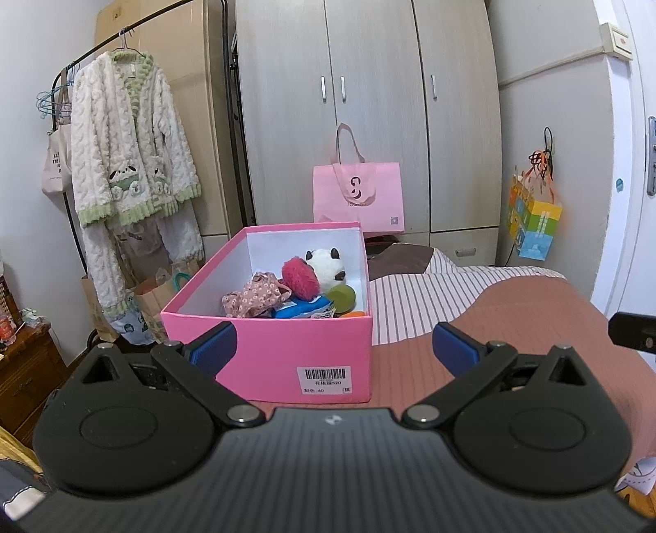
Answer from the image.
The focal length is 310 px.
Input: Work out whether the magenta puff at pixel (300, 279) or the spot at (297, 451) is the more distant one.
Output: magenta puff at pixel (300, 279)
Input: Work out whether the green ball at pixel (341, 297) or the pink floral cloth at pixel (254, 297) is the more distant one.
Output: green ball
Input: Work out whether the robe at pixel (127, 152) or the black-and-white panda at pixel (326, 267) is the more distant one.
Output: robe
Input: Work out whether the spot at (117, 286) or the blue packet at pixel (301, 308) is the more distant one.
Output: spot at (117, 286)
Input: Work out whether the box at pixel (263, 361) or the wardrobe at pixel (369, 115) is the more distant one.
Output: wardrobe
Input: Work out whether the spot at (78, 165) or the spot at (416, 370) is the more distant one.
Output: spot at (78, 165)
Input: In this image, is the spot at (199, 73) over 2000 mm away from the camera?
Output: No.
